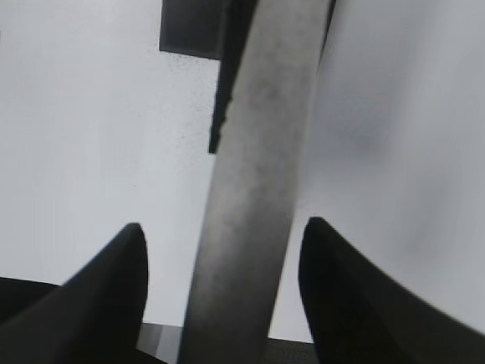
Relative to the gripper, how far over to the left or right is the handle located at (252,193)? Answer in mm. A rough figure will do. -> right 4
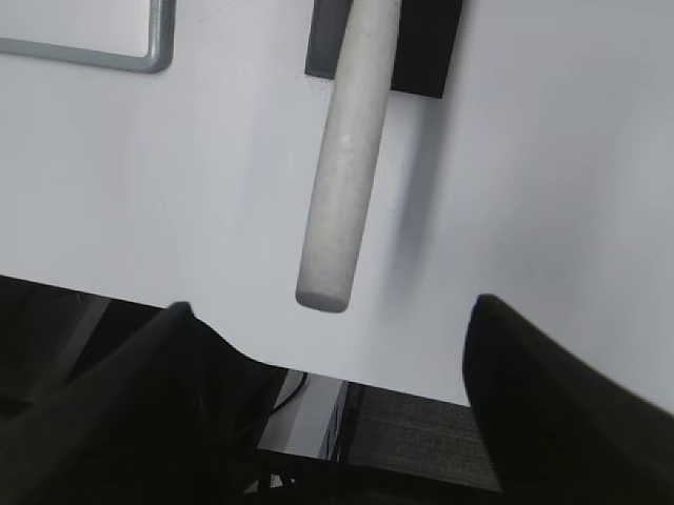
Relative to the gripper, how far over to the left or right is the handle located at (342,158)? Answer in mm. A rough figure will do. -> right 4
